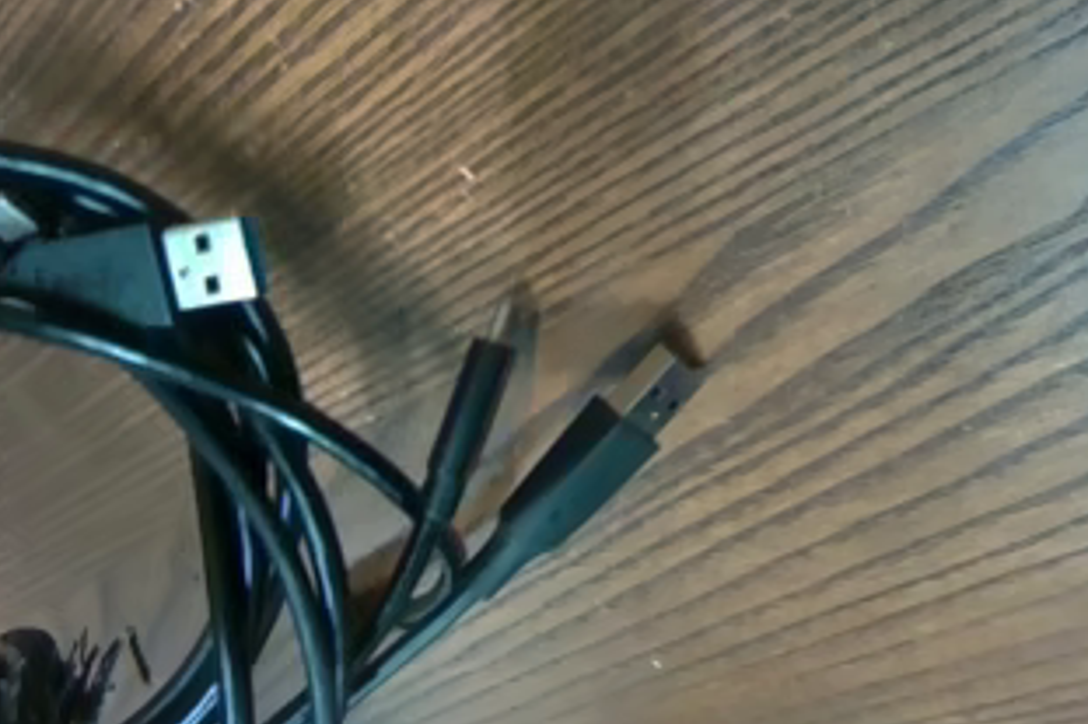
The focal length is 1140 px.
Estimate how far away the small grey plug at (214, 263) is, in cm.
16.3
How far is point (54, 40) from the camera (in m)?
0.184
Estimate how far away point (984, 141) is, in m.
0.147
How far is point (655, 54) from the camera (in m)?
0.154
